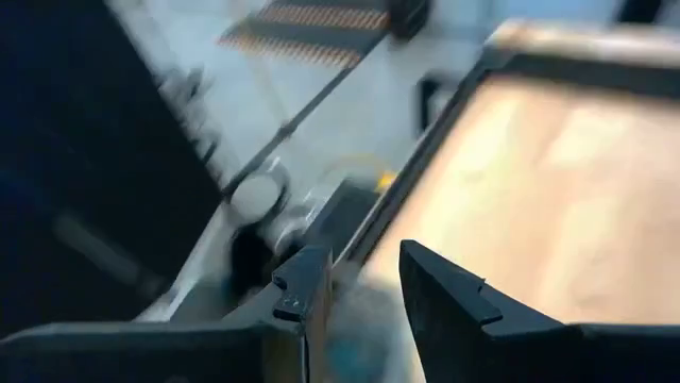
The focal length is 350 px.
1. Which is farther from the spot the photo was taken from, the spot at pixel (x=120, y=257) or the spot at pixel (x=661, y=82)? Answer in a sentence.
The more distant is the spot at pixel (x=120, y=257).
2. Which is farther from the spot the photo was taken from, the spot at pixel (x=260, y=205) or the spot at pixel (x=473, y=18)? Answer in a sentence.
The more distant is the spot at pixel (x=473, y=18).
3. Which is farther from the spot the photo was taken from, the spot at pixel (x=170, y=123) or the spot at pixel (x=210, y=185)? Answer in a sentence.
The more distant is the spot at pixel (x=210, y=185).
4. camera to the spot at pixel (x=389, y=190) distance pls
Tell me briefly.
Approximately 1.3 ft.
5. I need the actual distance from the spot at pixel (x=661, y=82) to the spot at pixel (x=120, y=257), not the on-screen one. Tell me briefly.
Looks like 4.8 ft.
6. Taking depth into account, what's the distance between the spot at pixel (x=210, y=185) and the spot at pixel (x=473, y=18)? Tell me briefly.
Approximately 6.5 ft.
